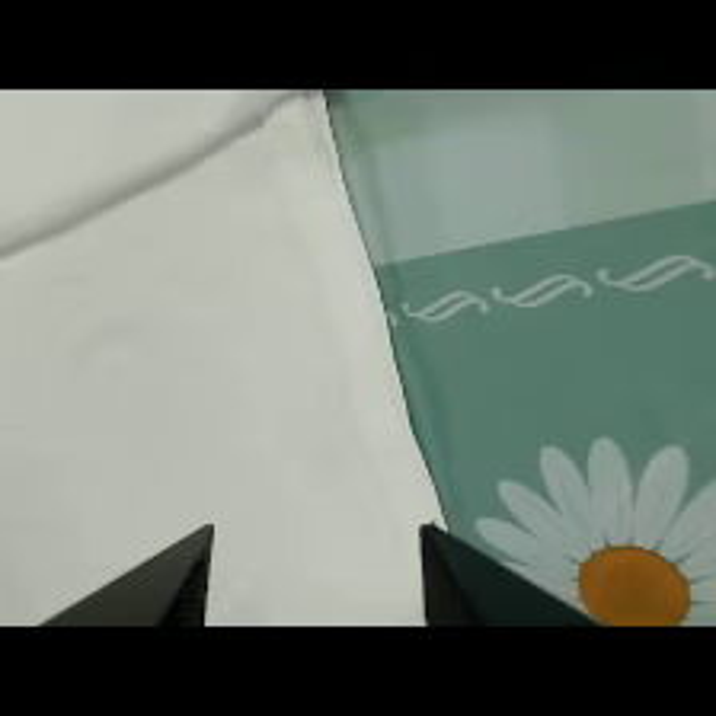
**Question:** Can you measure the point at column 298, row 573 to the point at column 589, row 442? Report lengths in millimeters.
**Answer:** 159 mm

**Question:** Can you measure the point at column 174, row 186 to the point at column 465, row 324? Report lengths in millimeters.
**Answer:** 136 mm

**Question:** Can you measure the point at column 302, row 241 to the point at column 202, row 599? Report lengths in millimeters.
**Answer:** 159 mm

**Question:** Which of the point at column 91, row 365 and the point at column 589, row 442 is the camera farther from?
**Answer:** the point at column 91, row 365

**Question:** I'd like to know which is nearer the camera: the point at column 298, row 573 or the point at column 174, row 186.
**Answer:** the point at column 174, row 186

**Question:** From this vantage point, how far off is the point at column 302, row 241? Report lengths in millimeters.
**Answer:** 291 mm

